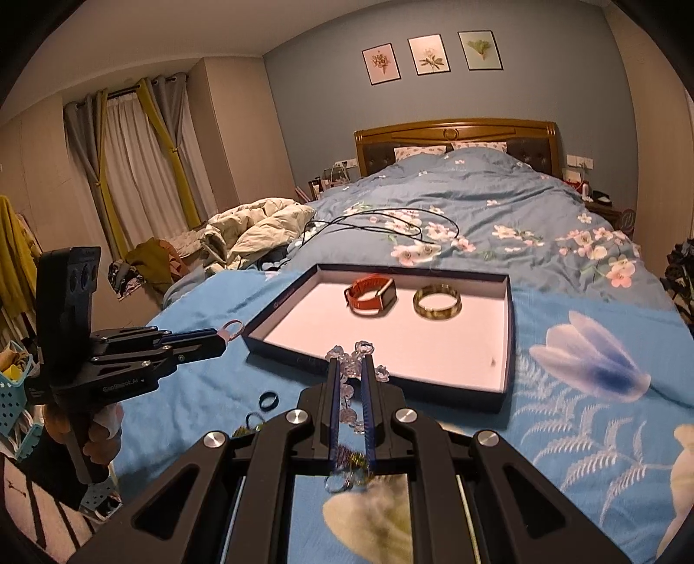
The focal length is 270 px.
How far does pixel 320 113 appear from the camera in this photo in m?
2.24

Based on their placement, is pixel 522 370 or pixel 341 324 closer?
pixel 522 370

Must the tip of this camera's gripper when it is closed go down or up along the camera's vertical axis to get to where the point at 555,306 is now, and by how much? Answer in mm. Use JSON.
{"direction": "up", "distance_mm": 30}

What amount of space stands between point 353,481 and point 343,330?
187mm

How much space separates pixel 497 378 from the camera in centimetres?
21.4

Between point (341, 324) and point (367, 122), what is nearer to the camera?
point (341, 324)

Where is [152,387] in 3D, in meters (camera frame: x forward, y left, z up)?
(0.130, 0.126, -0.055)

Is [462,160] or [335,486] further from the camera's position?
[462,160]

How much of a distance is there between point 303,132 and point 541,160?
92.65 inches

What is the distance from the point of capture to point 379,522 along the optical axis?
13.6 cm

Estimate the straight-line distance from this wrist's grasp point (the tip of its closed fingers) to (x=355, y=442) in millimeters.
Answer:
106

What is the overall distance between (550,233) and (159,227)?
2892 millimetres

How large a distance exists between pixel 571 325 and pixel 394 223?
62.4cm

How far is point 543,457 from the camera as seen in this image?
13.6 cm

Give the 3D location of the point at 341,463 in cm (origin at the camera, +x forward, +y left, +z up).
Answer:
(18.3, 0.6, -12.8)

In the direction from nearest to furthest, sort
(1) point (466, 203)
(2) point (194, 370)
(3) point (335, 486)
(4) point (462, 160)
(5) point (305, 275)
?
(3) point (335, 486), (2) point (194, 370), (5) point (305, 275), (1) point (466, 203), (4) point (462, 160)

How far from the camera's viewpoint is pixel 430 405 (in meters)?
0.21

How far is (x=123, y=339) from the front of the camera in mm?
166

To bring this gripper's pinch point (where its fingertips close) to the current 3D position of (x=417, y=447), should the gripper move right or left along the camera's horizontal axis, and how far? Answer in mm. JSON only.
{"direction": "right", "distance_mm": 19}

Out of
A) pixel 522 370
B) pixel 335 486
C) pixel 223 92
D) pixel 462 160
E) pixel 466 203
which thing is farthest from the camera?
pixel 223 92

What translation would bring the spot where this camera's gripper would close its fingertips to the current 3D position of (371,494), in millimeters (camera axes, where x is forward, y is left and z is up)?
(27, -15, -104)

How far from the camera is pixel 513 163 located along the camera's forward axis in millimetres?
1423

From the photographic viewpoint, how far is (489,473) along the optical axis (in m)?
0.05

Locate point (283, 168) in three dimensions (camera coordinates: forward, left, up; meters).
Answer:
(2.715, 0.746, 1.504)

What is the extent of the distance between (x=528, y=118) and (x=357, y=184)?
1556mm

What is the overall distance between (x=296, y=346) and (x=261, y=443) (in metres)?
0.26

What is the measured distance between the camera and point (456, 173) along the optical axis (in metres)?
1.32
